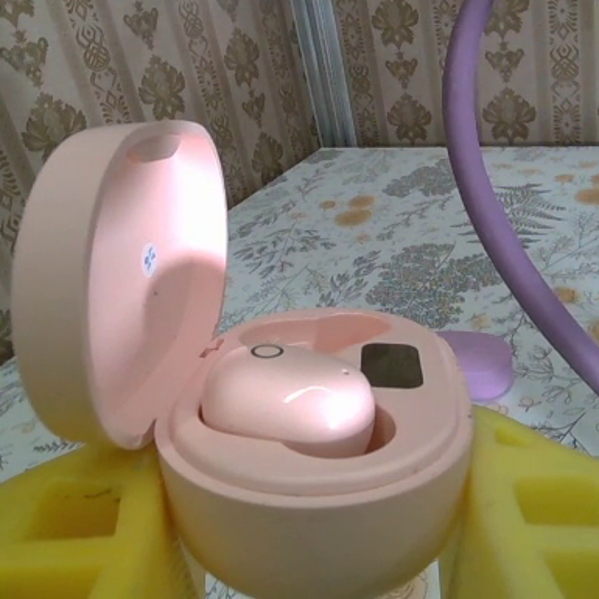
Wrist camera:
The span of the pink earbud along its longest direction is 2 cm.
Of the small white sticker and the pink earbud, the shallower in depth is the pink earbud.
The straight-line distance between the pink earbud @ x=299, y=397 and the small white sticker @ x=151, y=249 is 4 cm.
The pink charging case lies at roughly 8 cm from the camera.
